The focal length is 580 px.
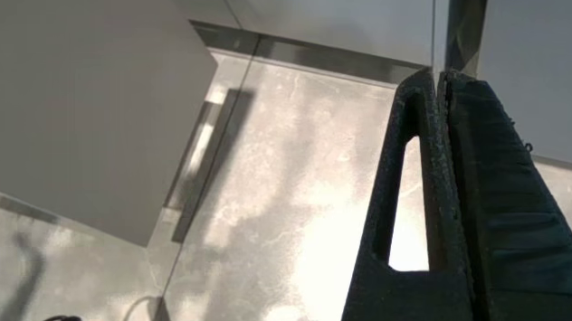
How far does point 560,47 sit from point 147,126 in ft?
1.75

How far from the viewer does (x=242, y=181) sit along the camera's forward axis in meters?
0.94

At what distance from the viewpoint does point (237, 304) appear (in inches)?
35.55

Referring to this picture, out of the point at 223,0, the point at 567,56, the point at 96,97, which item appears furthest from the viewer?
the point at 223,0

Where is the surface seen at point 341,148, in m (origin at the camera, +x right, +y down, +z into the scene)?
(0.087, -0.019, 0.916)

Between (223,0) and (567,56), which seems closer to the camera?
(567,56)

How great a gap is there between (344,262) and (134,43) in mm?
418

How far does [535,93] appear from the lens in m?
0.65

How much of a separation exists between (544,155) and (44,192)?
64.7cm

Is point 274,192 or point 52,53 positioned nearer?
point 52,53

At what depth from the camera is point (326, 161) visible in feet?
3.01

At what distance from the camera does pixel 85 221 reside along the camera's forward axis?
762mm

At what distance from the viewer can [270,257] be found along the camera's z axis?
908 millimetres

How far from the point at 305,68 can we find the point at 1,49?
0.48 metres

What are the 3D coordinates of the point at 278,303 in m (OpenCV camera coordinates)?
(-0.008, 0.206, 0.890)

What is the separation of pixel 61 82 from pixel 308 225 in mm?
408

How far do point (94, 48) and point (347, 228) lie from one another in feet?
1.41

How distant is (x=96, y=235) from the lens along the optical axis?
977 mm

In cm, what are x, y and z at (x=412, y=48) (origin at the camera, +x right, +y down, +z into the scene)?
(17.6, -15.8, 80.1)

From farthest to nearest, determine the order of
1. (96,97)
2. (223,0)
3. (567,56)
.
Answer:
(223,0), (96,97), (567,56)

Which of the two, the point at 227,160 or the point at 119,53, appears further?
the point at 227,160

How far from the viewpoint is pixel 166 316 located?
92.5cm

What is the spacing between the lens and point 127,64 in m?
0.74
